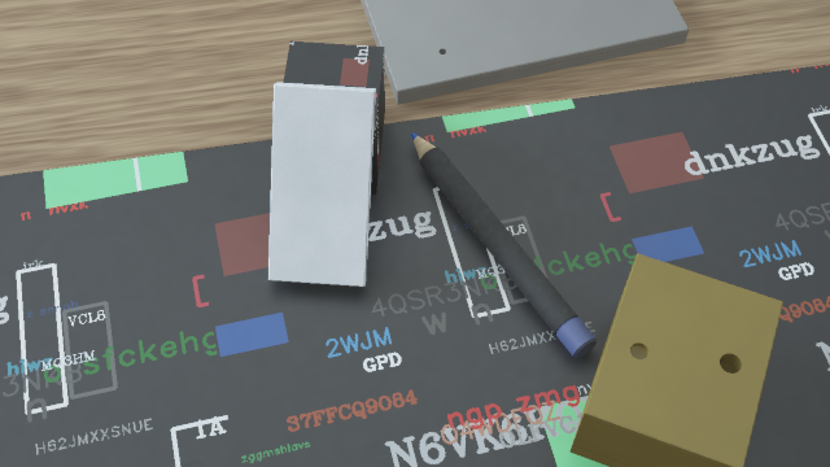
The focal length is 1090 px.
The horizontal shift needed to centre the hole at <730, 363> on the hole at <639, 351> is 1.5 inches.
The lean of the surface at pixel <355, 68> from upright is 90°.
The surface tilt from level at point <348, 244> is 45°.
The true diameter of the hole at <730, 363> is 0.4 inches.
